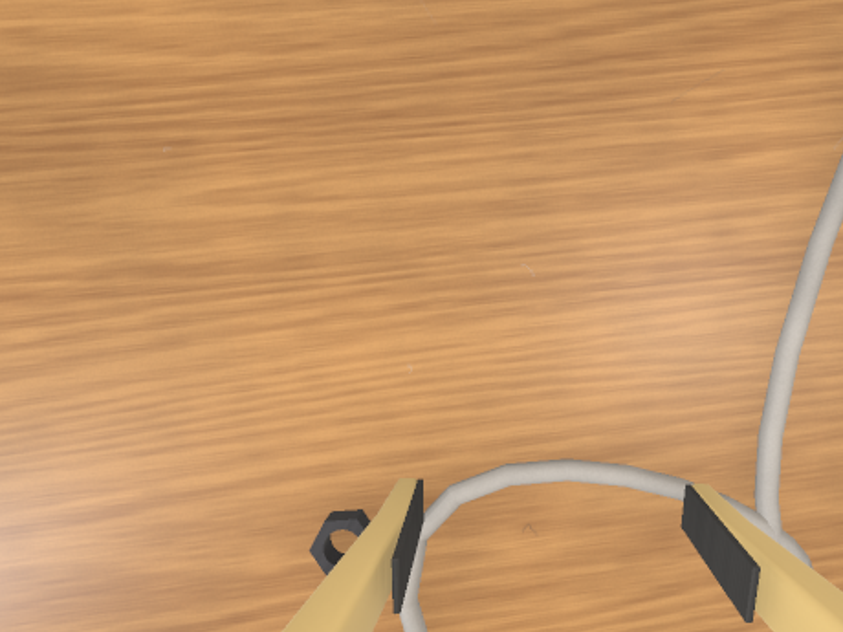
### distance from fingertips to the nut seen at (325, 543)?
About 6.7 cm

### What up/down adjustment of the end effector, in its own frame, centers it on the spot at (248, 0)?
14.3 cm up

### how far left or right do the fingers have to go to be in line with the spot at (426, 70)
3.8 cm left

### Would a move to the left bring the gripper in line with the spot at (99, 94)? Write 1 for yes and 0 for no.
1

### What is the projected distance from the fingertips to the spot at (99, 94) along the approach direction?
About 2.2 cm

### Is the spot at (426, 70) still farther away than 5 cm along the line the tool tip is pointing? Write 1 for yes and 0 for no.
0

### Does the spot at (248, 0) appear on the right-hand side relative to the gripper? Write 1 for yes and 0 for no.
0

